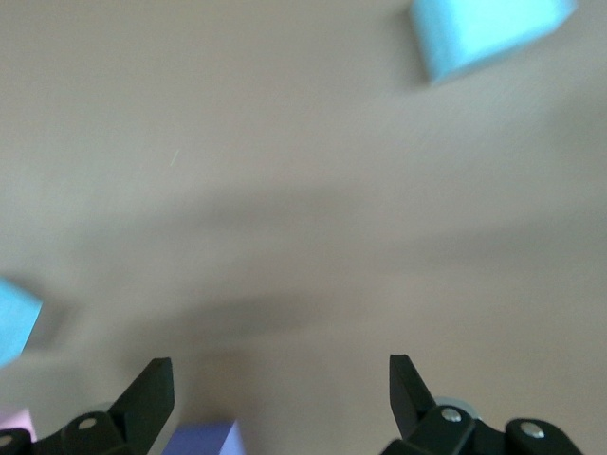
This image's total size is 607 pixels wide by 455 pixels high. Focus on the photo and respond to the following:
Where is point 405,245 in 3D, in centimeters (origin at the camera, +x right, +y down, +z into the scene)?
(8.2, 1.3, 30.1)

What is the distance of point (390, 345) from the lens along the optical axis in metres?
0.320

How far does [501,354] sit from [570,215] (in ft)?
0.419

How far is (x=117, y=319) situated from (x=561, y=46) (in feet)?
1.407

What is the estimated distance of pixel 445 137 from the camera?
282 mm

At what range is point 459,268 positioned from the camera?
30.1 cm

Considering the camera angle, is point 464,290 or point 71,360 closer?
point 464,290

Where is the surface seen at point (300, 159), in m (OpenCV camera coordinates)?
(-0.005, -0.056, 0.297)

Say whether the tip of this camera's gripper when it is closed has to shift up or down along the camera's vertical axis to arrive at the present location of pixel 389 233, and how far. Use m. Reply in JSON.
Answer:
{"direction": "up", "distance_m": 0.056}

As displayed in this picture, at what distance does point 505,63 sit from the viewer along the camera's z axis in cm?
26.8

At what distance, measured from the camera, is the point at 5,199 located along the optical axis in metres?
0.330

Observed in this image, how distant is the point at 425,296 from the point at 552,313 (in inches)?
4.10

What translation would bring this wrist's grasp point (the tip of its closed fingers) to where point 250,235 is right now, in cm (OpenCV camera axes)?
(-3.6, -5.4, 14.9)

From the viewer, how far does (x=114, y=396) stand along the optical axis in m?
0.359

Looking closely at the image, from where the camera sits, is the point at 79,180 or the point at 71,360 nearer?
the point at 79,180

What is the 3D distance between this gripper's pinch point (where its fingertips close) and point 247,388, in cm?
20.4

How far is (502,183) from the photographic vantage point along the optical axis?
0.933 feet

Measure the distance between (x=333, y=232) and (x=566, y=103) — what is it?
19.9 cm

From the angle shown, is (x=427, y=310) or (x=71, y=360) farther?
(x=71, y=360)

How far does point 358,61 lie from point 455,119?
8.7 cm

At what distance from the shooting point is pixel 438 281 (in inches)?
11.99

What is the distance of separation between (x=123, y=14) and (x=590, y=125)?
36.8 centimetres

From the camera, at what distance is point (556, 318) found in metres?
0.301

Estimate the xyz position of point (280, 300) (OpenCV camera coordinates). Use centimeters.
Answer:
(-2.2, 6.3, 32.2)

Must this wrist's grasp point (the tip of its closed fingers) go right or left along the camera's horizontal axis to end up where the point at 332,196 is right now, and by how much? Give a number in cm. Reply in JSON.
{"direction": "right", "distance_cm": 3.2}

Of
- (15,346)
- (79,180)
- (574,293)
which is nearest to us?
(574,293)

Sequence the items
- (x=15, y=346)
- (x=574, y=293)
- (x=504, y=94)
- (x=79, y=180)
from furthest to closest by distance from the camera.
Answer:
(x=15, y=346) > (x=79, y=180) > (x=574, y=293) > (x=504, y=94)
